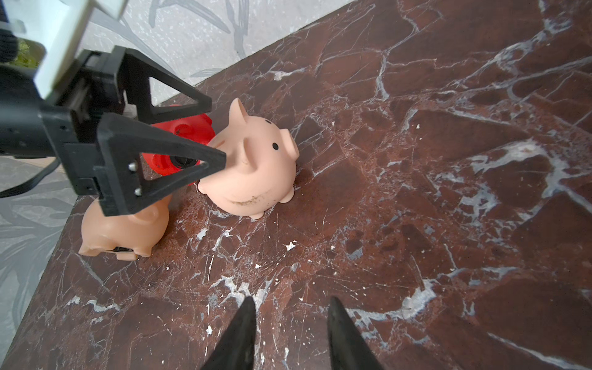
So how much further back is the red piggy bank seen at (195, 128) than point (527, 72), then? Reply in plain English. The difference in camera distance, the red piggy bank seen at (195, 128) minus point (527, 72), is 11.5 centimetres.
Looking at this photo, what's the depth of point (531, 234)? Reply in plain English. Seen from the camera, point (531, 234) lies at a depth of 16.5 centimetres.
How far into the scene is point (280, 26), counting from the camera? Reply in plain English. Measured from the camera, point (280, 26) is 44.4 centimetres away.
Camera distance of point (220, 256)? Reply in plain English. Point (220, 256) appears at a camera distance of 29.5 centimetres.
